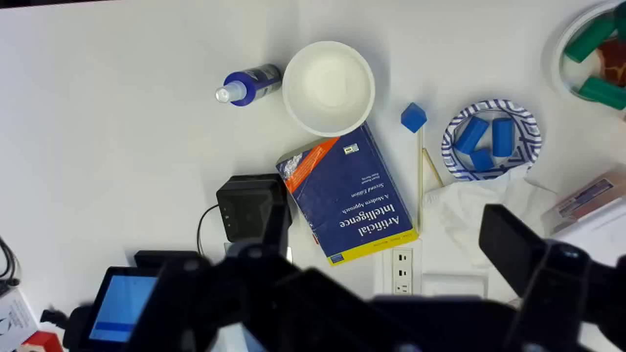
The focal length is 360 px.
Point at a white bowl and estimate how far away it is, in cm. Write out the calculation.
Position in the image: (330, 88)
Endpoints: (294, 56), (364, 121)
Size in the image = √((364 - 294)² + (121 - 56)²) = 96 px
Physical size ≈ 16.1 cm
Depth = focal length × physical size / size in the image = 360 × 16.1 / 96 = 60.4 cm
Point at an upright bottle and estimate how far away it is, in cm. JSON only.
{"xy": [263, 79], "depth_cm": 58.3}
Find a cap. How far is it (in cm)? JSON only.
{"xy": [231, 92], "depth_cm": 50.8}
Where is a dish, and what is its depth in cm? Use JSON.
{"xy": [559, 61], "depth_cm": 54.7}
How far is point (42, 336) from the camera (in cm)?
111.4
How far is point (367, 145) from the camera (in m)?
0.637
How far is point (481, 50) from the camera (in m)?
0.577
